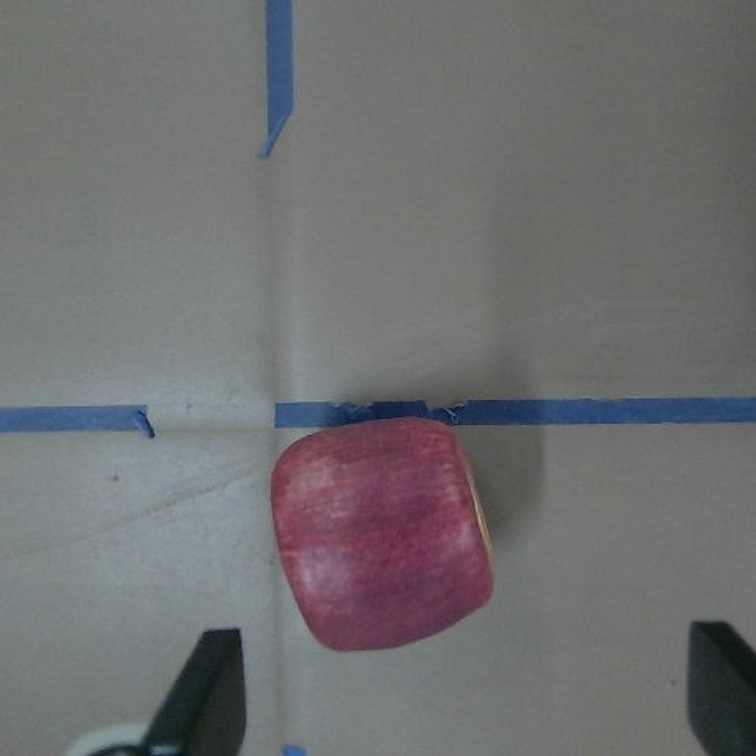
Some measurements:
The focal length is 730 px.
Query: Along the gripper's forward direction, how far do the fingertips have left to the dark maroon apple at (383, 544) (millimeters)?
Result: 61 mm
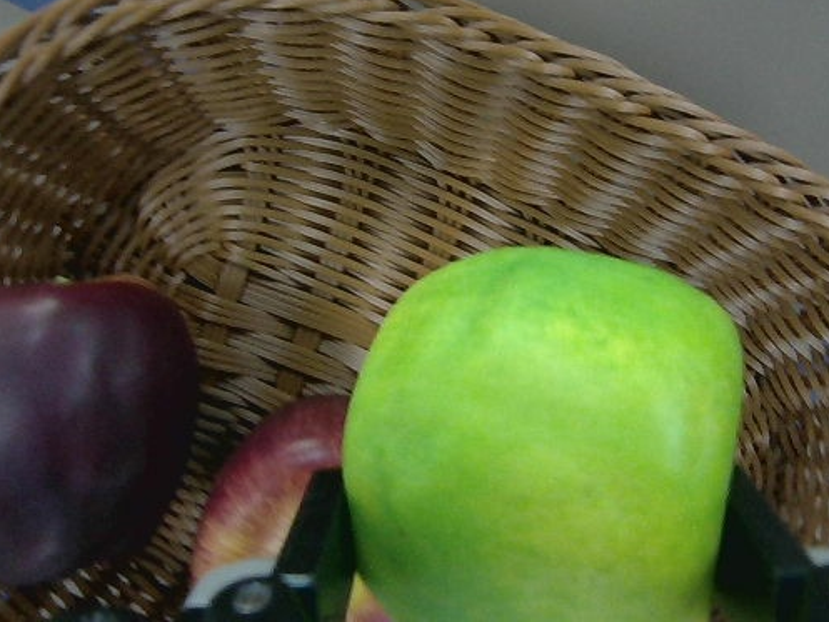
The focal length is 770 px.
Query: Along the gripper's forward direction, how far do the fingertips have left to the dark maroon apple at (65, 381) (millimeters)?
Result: 40 mm
